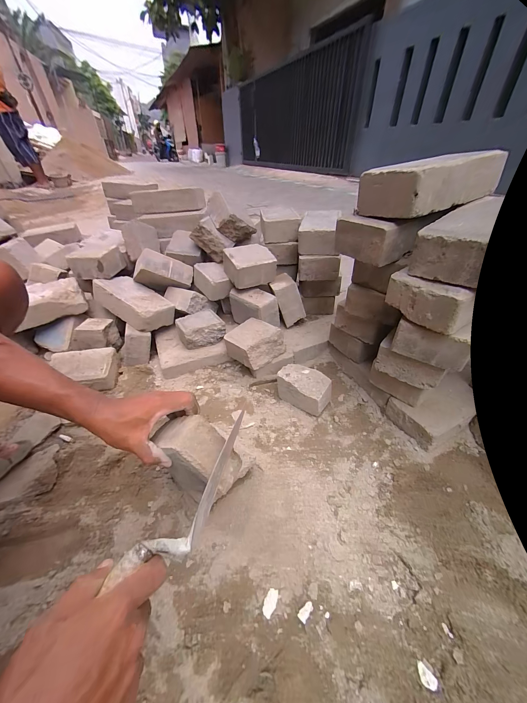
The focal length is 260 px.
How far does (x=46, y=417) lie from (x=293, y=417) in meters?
0.53

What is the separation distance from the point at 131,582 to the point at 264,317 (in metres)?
0.55

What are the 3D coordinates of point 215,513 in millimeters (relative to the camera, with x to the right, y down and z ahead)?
(-80, 270, 434)

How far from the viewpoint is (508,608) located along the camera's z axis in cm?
32.3

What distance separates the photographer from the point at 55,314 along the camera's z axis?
0.65 meters

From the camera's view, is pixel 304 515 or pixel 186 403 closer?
pixel 186 403

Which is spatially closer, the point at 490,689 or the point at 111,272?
the point at 490,689

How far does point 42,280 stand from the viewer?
709mm

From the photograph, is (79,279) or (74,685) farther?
(79,279)

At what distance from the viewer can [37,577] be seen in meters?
0.36

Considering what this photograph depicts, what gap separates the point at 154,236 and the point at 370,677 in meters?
0.99

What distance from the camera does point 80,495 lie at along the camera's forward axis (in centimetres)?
44.6

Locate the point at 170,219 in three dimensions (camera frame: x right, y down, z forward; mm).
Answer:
(-285, -404, 795)

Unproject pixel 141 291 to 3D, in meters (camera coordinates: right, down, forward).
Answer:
(-0.333, -0.163, 0.708)

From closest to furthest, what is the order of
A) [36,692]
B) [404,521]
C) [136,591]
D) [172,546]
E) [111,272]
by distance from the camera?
[36,692]
[136,591]
[172,546]
[404,521]
[111,272]

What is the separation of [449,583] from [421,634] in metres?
0.07

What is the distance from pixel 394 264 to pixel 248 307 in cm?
35.3

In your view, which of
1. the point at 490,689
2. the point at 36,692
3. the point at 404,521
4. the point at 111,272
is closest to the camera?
the point at 36,692

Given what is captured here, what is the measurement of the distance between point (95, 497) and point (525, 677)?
60.5 centimetres

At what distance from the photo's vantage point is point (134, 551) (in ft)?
0.77

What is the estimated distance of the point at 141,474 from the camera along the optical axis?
1.563 feet

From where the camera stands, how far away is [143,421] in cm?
32.9

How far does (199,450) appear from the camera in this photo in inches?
13.16
